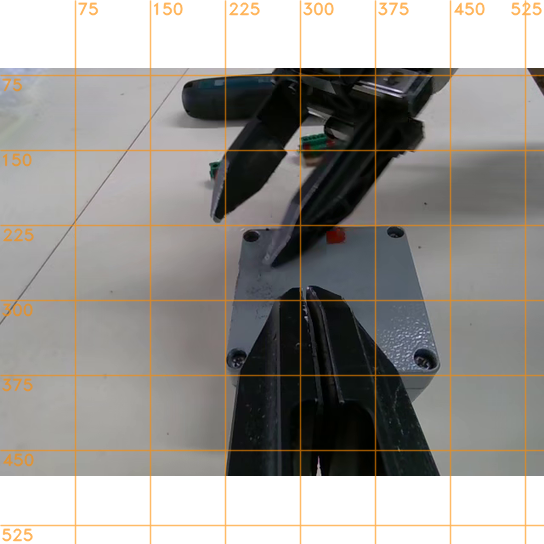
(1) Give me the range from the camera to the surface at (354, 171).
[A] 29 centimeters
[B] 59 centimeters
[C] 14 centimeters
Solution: C
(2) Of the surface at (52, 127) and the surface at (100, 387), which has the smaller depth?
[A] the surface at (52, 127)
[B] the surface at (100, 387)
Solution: B
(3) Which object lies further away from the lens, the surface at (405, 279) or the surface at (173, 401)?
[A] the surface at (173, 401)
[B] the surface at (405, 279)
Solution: A
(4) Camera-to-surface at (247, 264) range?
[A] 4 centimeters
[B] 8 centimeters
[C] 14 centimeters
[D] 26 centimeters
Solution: C
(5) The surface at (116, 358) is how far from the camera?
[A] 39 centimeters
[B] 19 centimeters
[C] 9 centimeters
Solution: B
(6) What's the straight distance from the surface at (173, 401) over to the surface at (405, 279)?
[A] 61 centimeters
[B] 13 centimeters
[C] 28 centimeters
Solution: B
